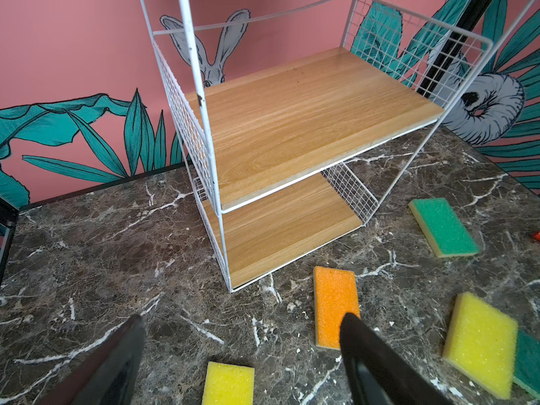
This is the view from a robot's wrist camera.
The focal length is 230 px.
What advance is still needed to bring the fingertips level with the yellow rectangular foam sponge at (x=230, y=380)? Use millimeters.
117
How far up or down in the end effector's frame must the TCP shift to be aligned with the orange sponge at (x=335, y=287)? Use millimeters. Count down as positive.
218
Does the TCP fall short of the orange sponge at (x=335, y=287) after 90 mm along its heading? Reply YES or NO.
YES.
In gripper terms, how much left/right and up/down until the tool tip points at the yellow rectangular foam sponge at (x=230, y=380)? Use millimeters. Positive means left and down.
12, 275
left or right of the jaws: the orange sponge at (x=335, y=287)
right
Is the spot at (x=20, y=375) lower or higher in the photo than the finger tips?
Lower.
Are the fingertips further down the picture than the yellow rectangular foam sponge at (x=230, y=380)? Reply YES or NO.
NO.
